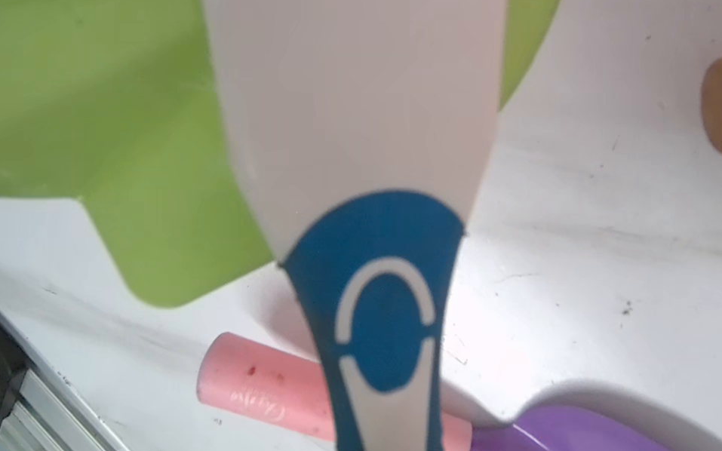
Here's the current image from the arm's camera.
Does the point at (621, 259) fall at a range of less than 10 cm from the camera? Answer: No
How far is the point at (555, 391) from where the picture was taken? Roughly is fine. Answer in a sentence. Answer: The point at (555, 391) appears at a camera distance of 17 cm.
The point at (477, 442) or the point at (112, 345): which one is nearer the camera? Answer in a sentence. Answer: Between the point at (477, 442) and the point at (112, 345), the one that comes first in depth is the point at (477, 442).
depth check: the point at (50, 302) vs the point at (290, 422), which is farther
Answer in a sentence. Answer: Between the point at (50, 302) and the point at (290, 422), the more distant from the lens is the point at (50, 302).
